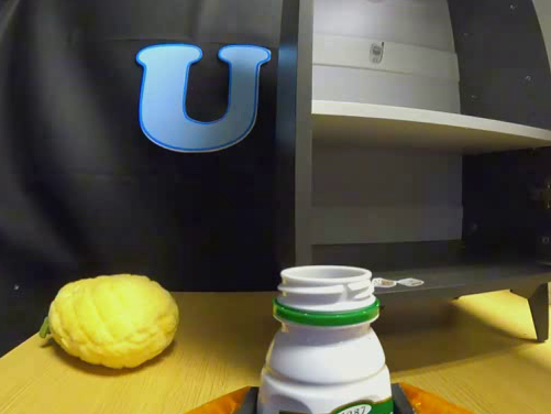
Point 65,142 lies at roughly 63 cm from the camera.
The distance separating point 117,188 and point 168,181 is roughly 11 cm.
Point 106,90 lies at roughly 62 cm from the camera.
